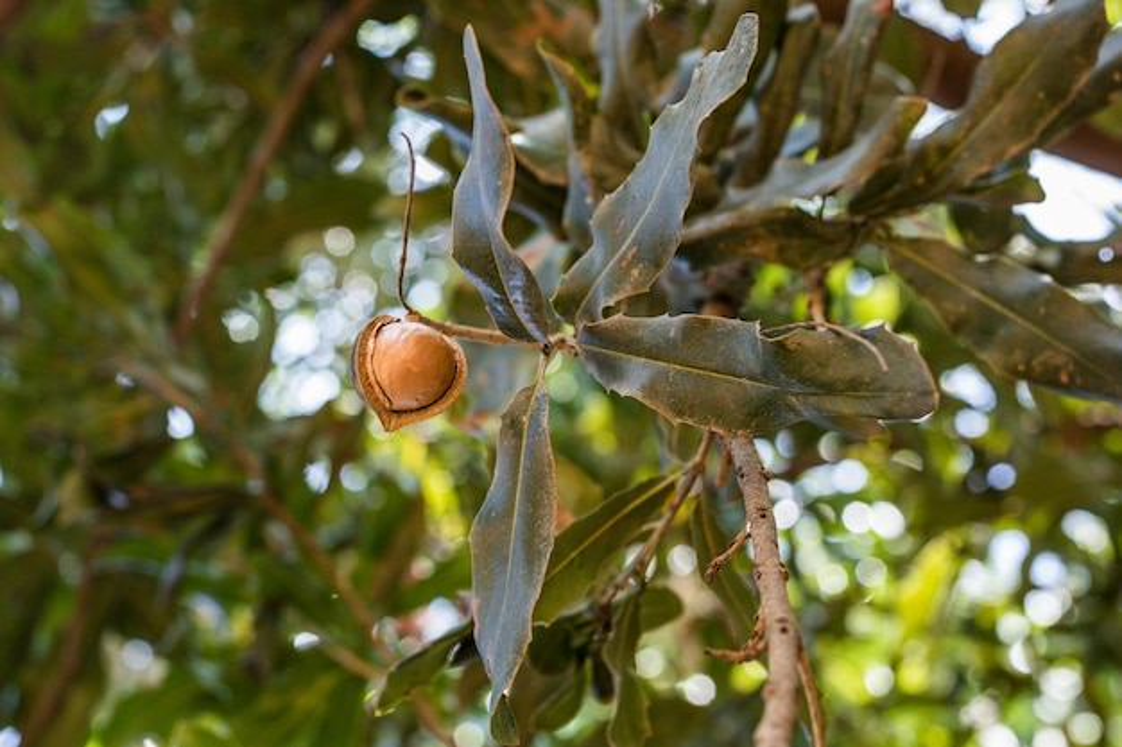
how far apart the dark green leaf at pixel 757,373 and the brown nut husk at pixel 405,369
9.9 centimeters.
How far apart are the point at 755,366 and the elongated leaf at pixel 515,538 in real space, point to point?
8.5 centimeters.
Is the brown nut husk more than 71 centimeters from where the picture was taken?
No.
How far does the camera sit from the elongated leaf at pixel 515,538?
53.1 centimeters.
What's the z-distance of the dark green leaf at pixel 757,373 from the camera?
51.2 centimeters.
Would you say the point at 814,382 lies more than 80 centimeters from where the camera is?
No.
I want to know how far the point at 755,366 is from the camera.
51.1 centimeters.
